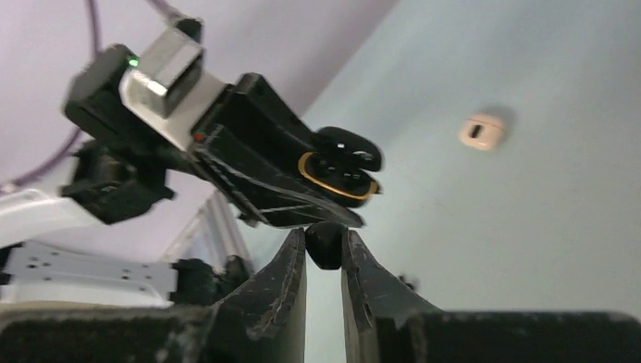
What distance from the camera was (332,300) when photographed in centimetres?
56.0

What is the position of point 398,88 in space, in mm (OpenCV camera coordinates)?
(125, -150, 644)

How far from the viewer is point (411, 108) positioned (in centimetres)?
60.8

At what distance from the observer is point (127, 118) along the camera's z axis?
0.305 meters

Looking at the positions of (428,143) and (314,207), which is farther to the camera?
(428,143)

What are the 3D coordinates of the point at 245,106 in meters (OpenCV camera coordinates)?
(-0.052, -0.052, 0.280)

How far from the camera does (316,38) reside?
778 mm

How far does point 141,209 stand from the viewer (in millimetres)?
378

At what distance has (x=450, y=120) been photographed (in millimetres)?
551

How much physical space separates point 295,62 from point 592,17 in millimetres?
493

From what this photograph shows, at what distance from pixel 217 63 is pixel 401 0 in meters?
0.356

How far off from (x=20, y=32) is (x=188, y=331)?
0.741m

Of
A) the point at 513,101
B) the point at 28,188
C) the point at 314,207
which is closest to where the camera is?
the point at 314,207

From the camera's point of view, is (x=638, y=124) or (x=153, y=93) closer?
(x=153, y=93)

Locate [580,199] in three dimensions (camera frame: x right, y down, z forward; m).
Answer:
(0.268, 0.019, 0.402)

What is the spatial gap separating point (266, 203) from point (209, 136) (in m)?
0.067

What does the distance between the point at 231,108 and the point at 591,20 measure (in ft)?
1.504

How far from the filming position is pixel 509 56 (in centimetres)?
53.0

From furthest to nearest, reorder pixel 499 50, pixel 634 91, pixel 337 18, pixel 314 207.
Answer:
pixel 337 18 > pixel 499 50 > pixel 634 91 > pixel 314 207

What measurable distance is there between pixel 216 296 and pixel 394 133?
367mm

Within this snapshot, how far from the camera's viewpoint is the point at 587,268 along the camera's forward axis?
1.224 feet

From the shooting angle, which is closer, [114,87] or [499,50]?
[114,87]

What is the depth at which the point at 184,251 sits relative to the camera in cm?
88.9
